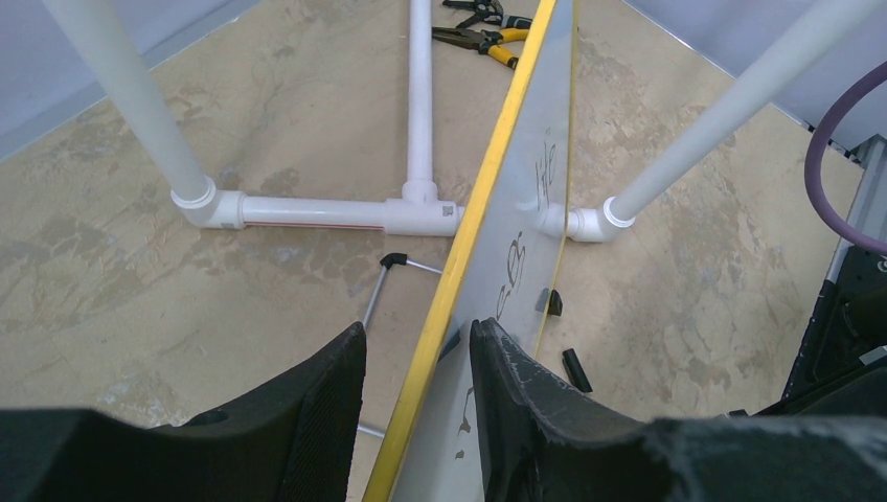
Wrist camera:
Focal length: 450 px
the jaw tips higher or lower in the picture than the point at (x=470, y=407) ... higher
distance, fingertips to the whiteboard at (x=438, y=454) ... 4.3 centimetres
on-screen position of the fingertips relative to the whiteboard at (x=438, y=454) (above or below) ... above
